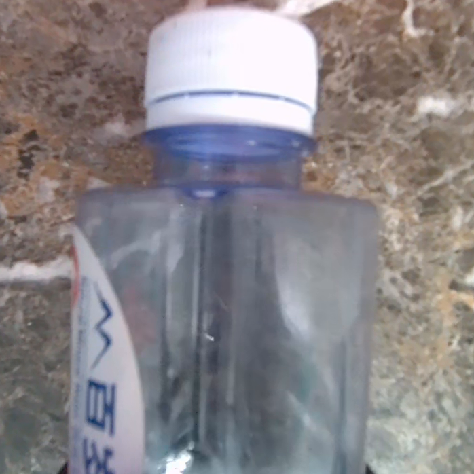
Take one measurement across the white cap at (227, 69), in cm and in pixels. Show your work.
Physical size ≈ 2.6 cm
Opposite edges: (146, 66), (317, 73)
Size in pixels = √((317 - 146)² + (73 - 66)²) = 171 px
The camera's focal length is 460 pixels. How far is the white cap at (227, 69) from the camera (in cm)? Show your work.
Depth = focal length · physical size / size in pixels = 460 · 2.6 / 171 = 7.0 cm
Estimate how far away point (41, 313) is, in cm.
11.5
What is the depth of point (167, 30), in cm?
6.8
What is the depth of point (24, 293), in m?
0.115
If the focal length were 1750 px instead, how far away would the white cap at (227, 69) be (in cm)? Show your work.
Depth = focal length · physical size / size in pixels = 1750 · 2.6 / 171 = 26.6 cm
